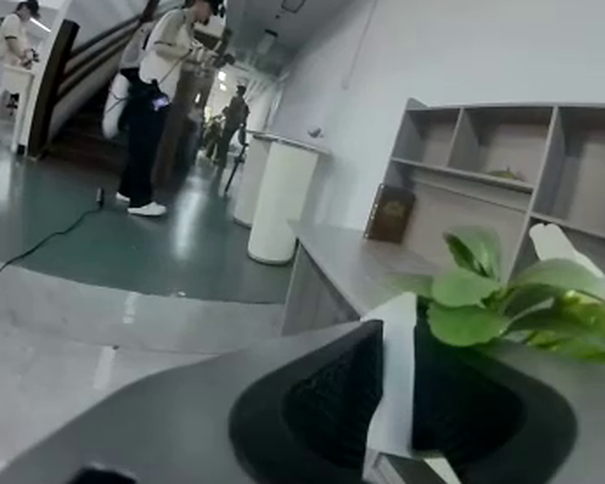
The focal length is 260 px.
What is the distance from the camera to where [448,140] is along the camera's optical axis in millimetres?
828

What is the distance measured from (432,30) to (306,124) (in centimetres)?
164.8

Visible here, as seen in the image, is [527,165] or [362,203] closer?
[527,165]

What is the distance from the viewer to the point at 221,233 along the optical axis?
1931 mm

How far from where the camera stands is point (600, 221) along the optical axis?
35.6 cm

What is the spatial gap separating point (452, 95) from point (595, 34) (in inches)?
22.84

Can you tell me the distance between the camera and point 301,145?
151.6 centimetres

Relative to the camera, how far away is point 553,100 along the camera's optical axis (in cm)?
44.6

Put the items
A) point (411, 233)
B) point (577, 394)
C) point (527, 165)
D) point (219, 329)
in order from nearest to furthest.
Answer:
point (577, 394) < point (527, 165) < point (411, 233) < point (219, 329)

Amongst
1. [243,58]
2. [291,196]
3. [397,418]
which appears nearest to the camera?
[397,418]

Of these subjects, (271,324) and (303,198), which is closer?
(271,324)

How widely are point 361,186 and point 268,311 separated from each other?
79.8cm

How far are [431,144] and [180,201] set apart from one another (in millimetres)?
2152

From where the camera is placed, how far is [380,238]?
40.27 inches

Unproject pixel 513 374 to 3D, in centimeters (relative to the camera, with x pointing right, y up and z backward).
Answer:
(5.3, -4.0, -5.5)

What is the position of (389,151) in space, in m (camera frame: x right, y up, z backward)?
(0.412, 0.448, -1.196)

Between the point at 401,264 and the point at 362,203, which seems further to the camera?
the point at 362,203

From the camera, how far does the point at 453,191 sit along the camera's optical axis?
2.605 ft

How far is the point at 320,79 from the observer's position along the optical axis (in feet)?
7.853

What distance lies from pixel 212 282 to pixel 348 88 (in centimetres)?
157.0

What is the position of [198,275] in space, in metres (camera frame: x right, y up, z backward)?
(-0.505, -0.165, -1.338)

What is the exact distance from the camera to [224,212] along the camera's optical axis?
243.9 centimetres

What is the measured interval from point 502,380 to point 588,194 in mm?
713
